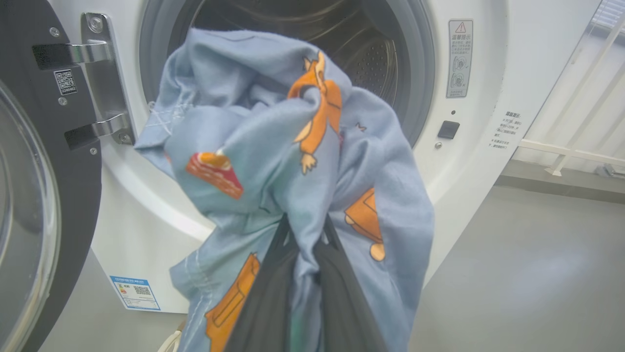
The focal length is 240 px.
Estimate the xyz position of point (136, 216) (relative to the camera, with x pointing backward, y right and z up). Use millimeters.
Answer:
(-317, -241, -61)

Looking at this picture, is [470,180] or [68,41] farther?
[470,180]

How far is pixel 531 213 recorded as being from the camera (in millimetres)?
1055

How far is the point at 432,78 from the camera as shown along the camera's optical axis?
26.0cm

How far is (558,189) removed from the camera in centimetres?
123.3

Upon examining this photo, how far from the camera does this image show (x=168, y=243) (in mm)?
347

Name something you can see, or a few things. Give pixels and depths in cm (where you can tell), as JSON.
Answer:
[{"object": "QR sticker", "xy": [65, 81], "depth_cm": 18.9}, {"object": "washing machine door", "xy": [29, 195]}]

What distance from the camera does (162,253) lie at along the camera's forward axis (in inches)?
14.07

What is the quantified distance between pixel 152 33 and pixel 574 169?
1977 mm

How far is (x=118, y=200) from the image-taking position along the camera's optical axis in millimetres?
302

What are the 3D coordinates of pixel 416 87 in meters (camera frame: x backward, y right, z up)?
(-0.263, 0.116, 0.094)

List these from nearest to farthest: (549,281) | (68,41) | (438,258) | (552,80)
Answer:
(68,41) → (552,80) → (438,258) → (549,281)

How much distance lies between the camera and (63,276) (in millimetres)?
217

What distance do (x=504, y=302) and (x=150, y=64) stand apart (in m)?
0.91

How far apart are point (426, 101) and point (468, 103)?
0.05 meters

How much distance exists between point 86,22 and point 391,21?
0.959 feet

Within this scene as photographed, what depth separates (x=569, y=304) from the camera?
2.068ft

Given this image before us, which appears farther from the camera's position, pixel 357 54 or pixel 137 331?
pixel 137 331
